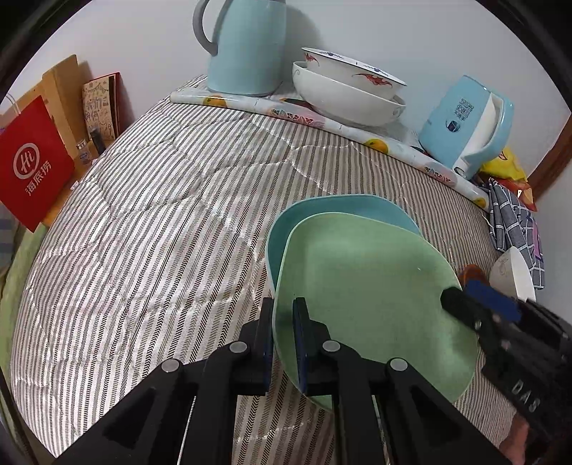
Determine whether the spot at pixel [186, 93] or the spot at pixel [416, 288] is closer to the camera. Closer: the spot at pixel [416, 288]
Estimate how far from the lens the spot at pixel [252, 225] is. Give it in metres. Roughly 0.172 meters.
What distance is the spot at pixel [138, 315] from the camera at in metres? Somewhere near 0.122 meters.
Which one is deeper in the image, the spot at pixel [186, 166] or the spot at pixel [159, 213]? I'd go with the spot at pixel [186, 166].
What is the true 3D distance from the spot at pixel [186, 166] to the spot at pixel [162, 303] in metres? Around 0.134 meters, point to point.
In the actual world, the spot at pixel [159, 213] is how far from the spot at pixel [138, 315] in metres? Looks like 0.085 meters.
